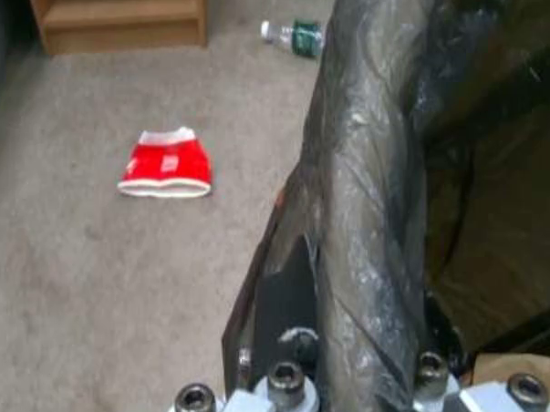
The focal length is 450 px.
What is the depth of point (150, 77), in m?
0.99
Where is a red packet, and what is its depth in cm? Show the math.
Location: (167, 167)
Opposite edges: (129, 162), (209, 162)
Apparent size = 209 - 129 = 80 px
Physical size ≈ 14.3 cm
Depth = focal length · physical size / apparent size = 450 · 14.3 / 80 = 80.4 cm
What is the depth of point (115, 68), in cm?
101.3
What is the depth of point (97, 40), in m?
1.06
